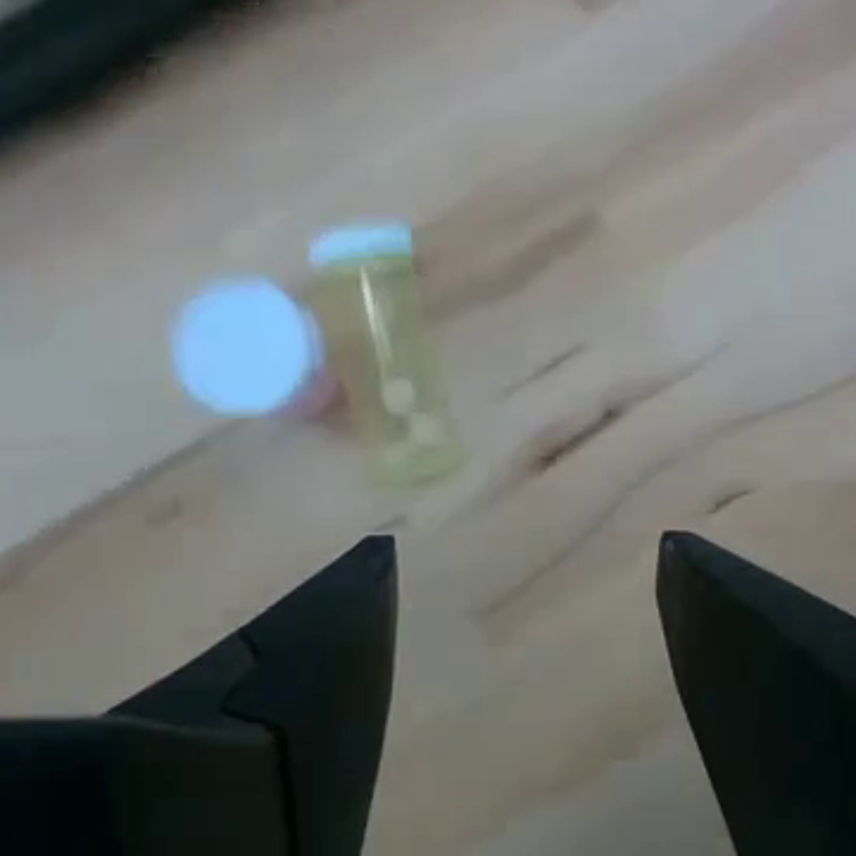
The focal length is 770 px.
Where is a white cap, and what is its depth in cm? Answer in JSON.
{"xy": [246, 341], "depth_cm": 14.6}
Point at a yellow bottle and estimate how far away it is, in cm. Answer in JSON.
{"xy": [367, 300], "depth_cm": 21.0}
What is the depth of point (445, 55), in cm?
21.2
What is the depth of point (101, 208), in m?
0.209
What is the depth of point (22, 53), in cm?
19.9
